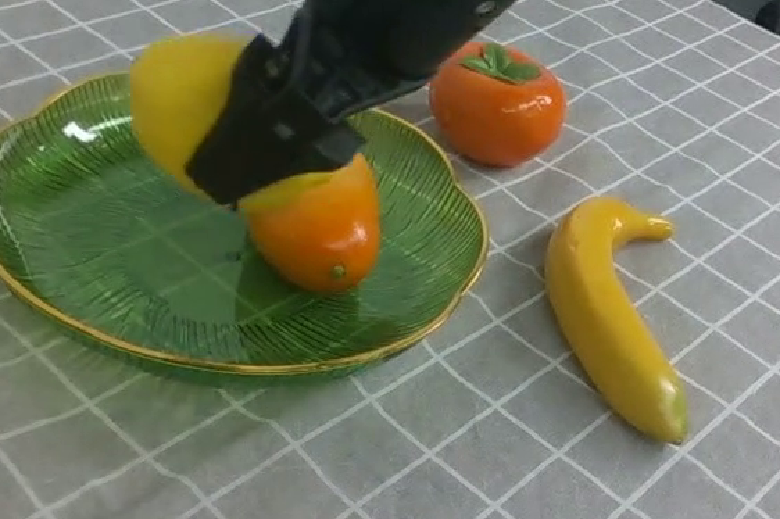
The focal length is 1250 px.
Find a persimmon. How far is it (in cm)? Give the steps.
Pixel: (318, 232)
Edge pixels: (269, 266), (379, 208)
Size in pixels = √((379 - 269)² + (266 - 208)²) = 124 px
True size ≈ 6.1 cm
Depth = focal length · true size / size in pixels = 1250 · 6.1 / 124 = 61.5 cm
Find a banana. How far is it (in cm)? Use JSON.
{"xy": [608, 336], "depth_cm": 61.6}
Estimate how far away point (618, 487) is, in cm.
58.8
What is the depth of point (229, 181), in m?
0.49
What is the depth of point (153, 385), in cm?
57.6
